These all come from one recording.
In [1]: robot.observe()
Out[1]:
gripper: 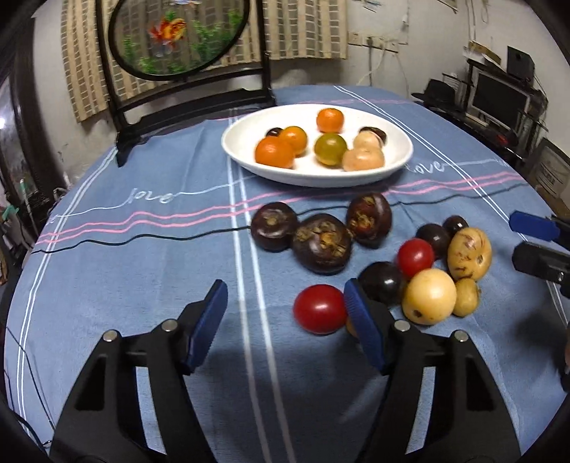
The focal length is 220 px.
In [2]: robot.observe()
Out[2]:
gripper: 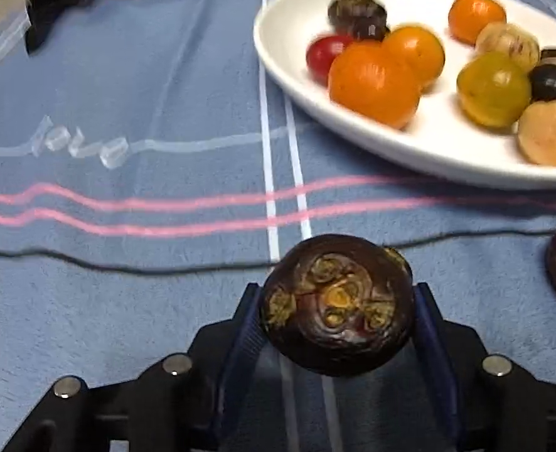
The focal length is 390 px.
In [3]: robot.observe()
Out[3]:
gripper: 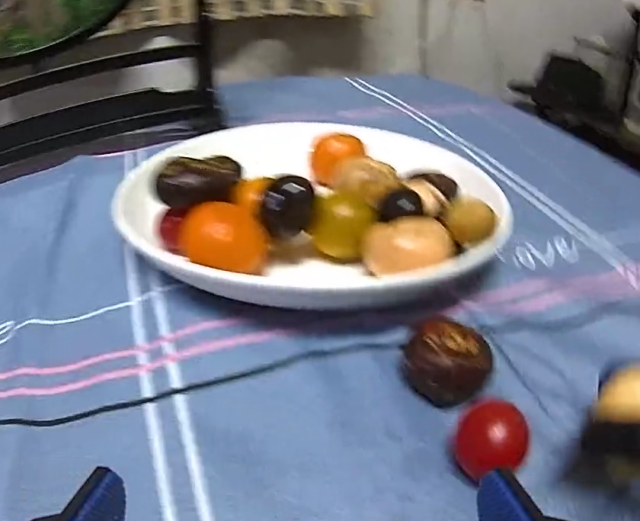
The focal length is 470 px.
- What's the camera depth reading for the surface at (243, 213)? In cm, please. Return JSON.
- {"value_cm": 24.3}
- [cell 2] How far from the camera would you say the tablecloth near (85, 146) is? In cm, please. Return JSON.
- {"value_cm": 19.2}
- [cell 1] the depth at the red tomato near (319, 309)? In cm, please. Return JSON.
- {"value_cm": 11.2}
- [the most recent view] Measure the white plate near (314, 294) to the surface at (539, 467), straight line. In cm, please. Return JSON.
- {"value_cm": 12.1}
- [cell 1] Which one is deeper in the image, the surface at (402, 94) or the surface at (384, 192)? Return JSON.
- {"value": "surface at (402, 94)"}
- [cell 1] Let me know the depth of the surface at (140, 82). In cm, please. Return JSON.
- {"value_cm": 66.6}
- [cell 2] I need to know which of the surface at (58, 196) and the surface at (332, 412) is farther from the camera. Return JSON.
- {"value": "surface at (58, 196)"}
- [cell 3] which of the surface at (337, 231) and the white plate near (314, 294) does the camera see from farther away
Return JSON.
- {"value": "surface at (337, 231)"}
